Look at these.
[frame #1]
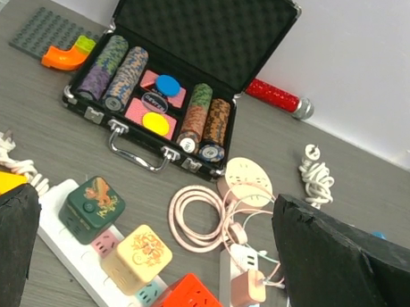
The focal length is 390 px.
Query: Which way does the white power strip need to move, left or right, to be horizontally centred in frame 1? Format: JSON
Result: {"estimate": "right"}
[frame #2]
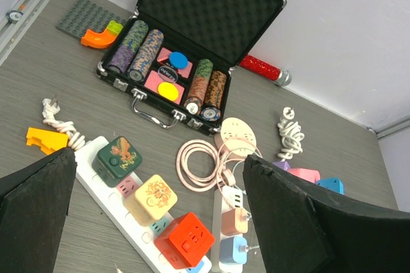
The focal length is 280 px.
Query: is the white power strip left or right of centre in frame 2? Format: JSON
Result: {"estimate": "left"}
